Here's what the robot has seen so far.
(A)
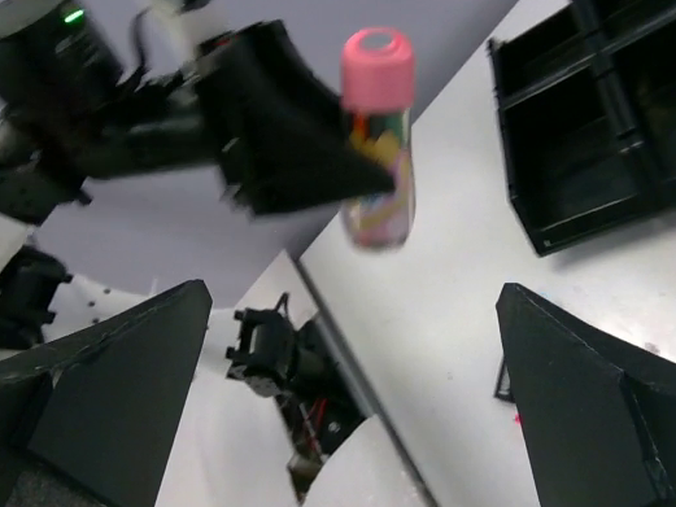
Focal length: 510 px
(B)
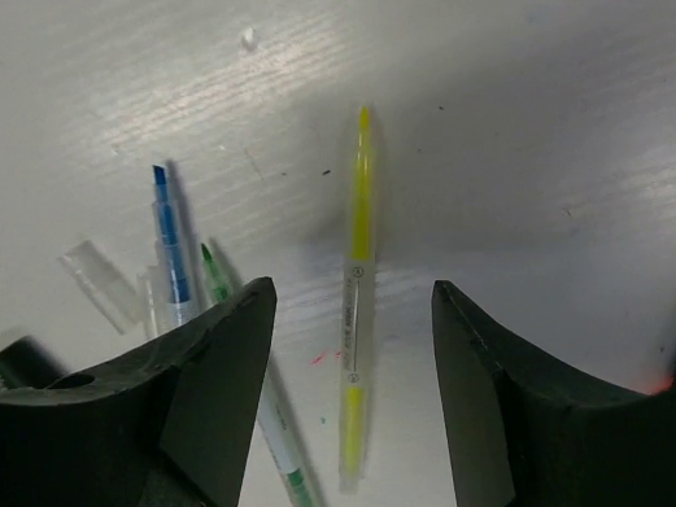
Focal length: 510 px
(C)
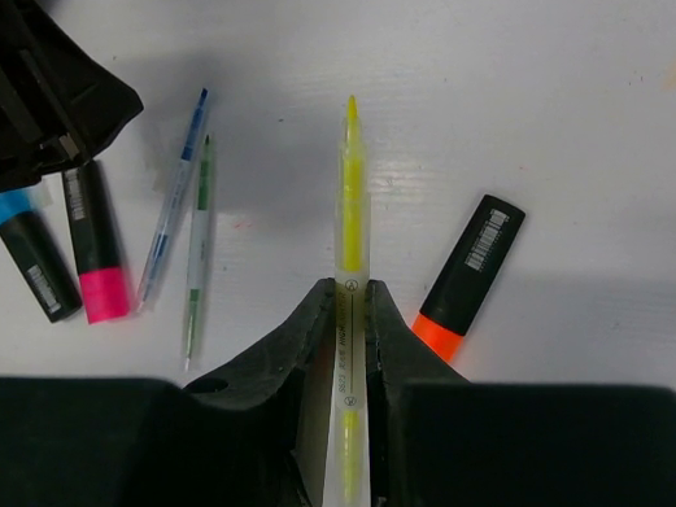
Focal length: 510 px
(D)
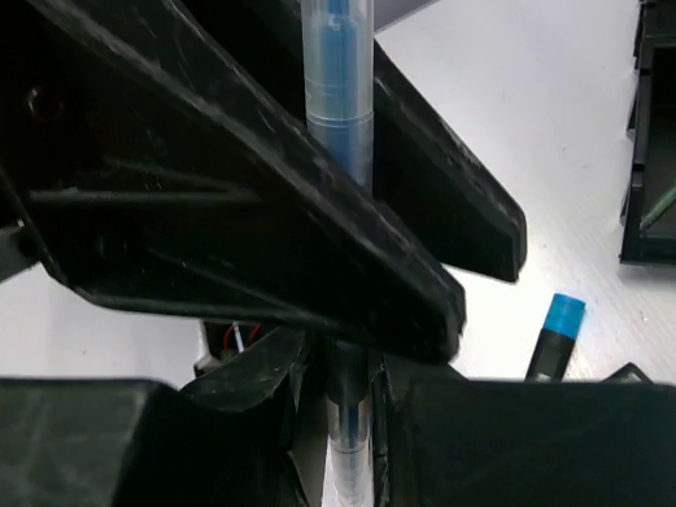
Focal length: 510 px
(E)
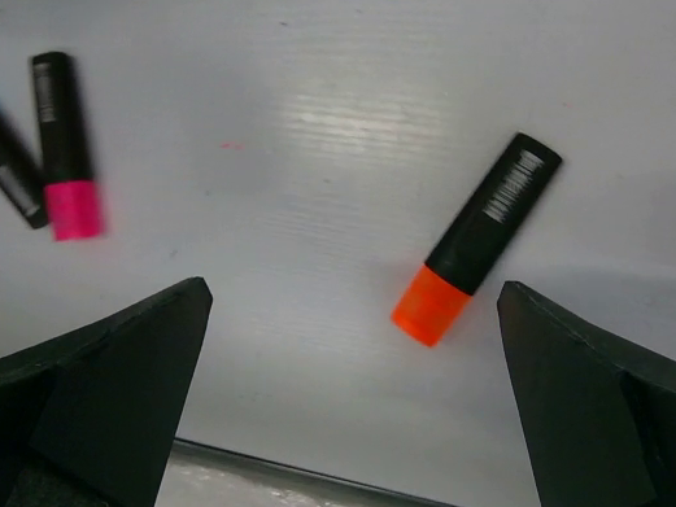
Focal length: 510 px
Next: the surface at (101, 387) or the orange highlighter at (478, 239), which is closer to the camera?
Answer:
The surface at (101, 387).
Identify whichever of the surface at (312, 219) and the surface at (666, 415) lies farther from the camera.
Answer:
The surface at (312, 219).
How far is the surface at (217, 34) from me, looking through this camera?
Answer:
0.262 meters.
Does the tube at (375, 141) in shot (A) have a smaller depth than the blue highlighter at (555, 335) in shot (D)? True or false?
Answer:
True.
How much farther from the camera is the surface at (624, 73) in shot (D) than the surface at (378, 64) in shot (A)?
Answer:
0.195 meters.
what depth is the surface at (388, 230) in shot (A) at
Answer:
0.323 meters.
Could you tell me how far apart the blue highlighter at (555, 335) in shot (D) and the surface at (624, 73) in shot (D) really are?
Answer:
0.274 meters.
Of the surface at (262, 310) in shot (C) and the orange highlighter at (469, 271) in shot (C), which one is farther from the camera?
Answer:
The surface at (262, 310) in shot (C).
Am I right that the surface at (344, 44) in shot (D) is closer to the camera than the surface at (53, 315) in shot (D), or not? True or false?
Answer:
True.
